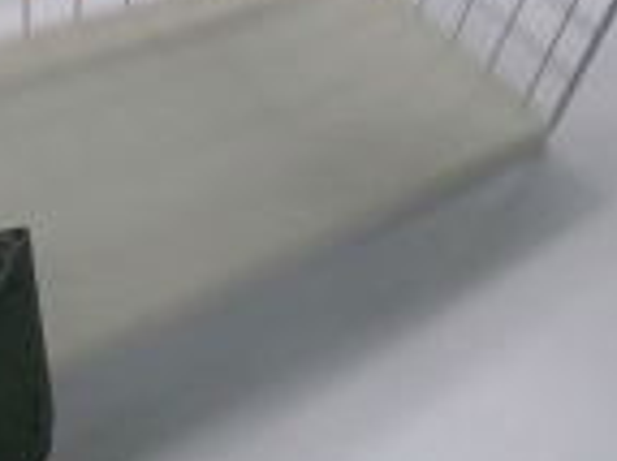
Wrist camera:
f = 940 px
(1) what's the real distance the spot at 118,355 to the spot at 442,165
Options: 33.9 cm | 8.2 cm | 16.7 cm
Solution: 16.7 cm
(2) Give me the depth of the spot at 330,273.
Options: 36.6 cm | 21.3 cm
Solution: 36.6 cm
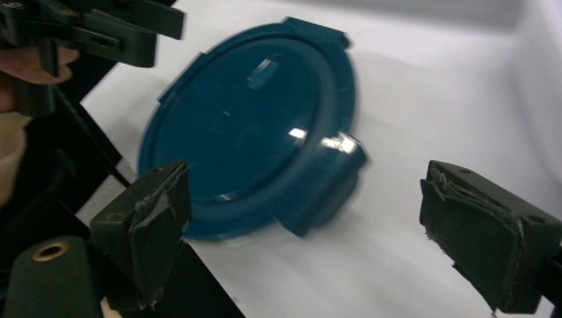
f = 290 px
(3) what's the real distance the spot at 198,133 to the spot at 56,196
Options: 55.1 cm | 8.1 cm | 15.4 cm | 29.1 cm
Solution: 29.1 cm
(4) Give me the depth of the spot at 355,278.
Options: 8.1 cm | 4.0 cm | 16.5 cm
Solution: 16.5 cm
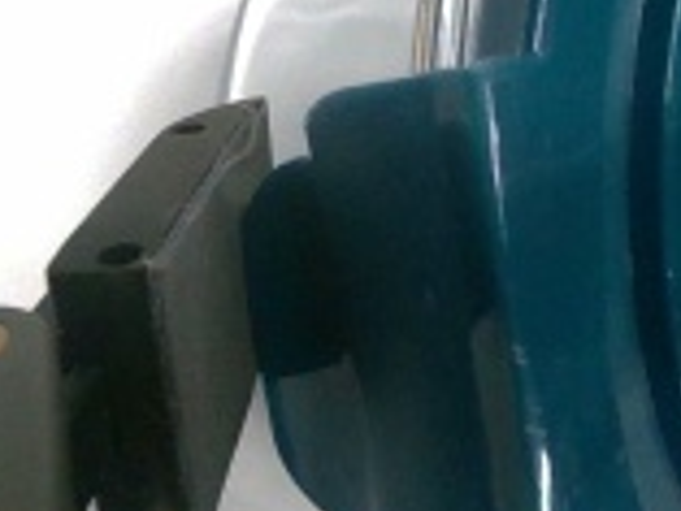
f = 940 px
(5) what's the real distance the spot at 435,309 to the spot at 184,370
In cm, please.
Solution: 2.1 cm
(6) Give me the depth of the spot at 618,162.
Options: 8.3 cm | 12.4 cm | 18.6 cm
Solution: 8.3 cm
